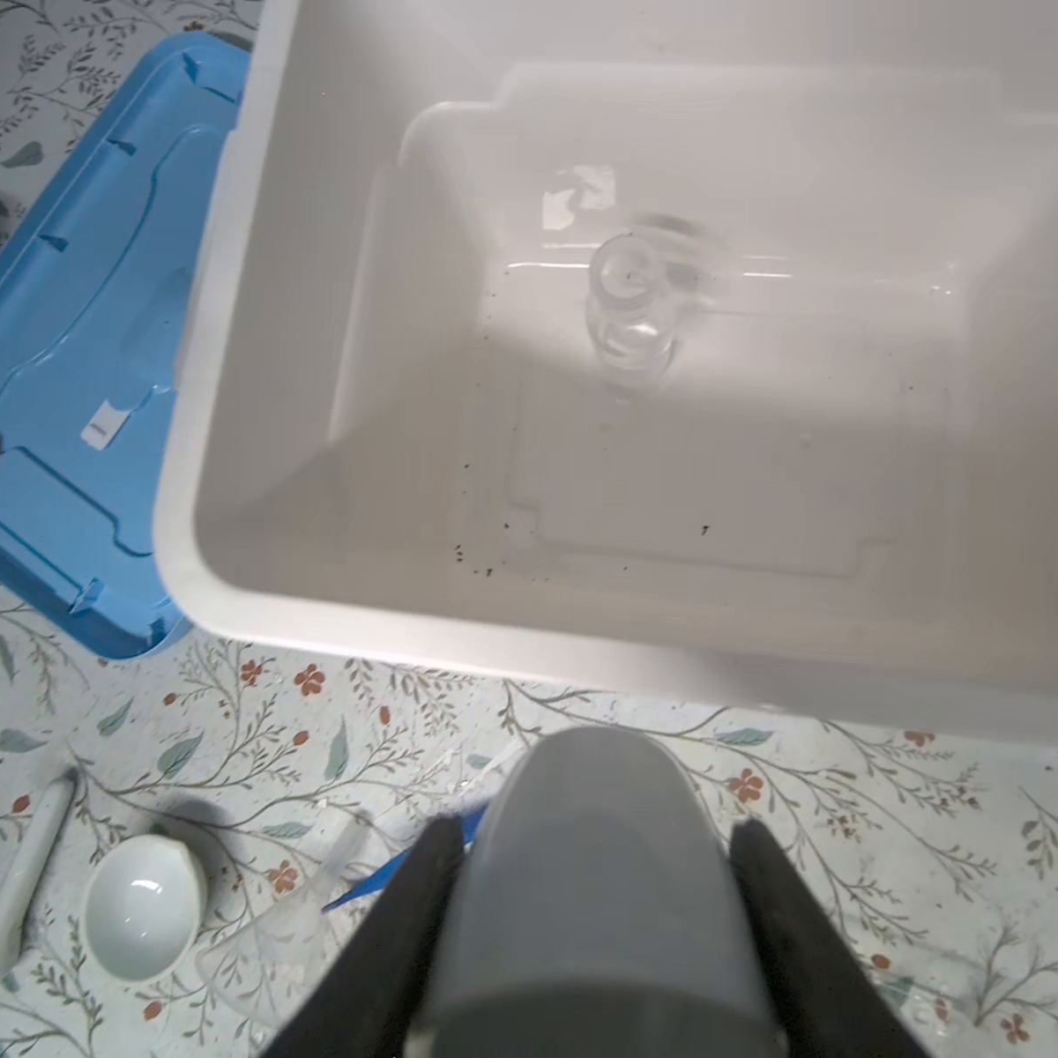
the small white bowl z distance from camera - 309 millimeters.
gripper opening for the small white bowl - 64 millimeters.
